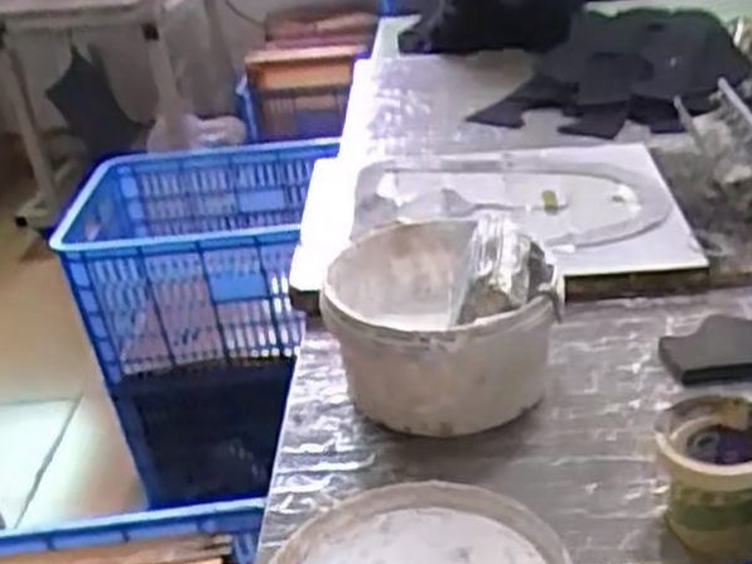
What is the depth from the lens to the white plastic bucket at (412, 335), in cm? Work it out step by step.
Edge pixels: (319, 302), (563, 302)
Real size across the line of sight ≈ 22.5 cm
Size in pixels = 563 - 319 = 244 px
Focal length ≈ 940 px
Distance = focal length · real size / size in pixels = 940 · 22.5 / 244 = 86.7 cm
